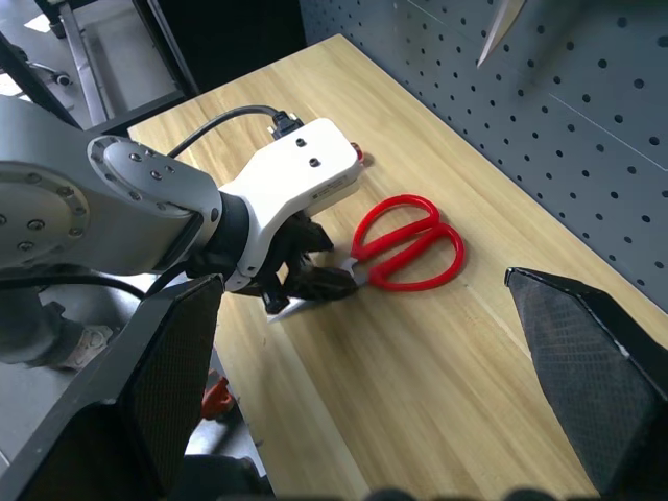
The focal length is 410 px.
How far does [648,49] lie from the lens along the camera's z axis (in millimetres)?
211

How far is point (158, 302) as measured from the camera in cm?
8.0

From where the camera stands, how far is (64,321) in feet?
3.54

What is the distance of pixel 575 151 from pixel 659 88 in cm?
7.1

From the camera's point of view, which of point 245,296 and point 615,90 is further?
point 245,296

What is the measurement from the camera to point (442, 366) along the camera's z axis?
286mm

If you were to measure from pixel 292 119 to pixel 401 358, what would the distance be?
0.18m

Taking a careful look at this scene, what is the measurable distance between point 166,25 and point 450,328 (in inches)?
23.18

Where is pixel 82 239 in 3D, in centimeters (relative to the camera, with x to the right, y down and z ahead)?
(-10.6, -0.5, 17.5)

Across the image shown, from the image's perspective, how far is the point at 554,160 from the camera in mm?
306

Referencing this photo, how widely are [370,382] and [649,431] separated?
23.5 centimetres

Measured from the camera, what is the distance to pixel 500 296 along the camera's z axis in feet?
1.00

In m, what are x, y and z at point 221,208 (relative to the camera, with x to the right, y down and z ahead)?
(-0.059, -0.023, 0.225)

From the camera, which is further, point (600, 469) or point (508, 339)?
point (508, 339)

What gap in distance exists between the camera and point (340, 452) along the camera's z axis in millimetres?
266

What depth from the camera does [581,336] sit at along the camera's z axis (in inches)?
2.92

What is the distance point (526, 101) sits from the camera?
0.991ft

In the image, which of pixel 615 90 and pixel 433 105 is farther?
pixel 433 105

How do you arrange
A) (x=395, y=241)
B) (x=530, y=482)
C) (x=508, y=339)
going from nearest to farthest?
(x=530, y=482) < (x=508, y=339) < (x=395, y=241)

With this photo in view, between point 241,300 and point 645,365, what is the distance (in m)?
0.30

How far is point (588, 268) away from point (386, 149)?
20.3 cm

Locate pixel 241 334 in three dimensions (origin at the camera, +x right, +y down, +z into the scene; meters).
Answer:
(-0.068, 0.065, 0.318)

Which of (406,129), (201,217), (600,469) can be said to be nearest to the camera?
(600,469)
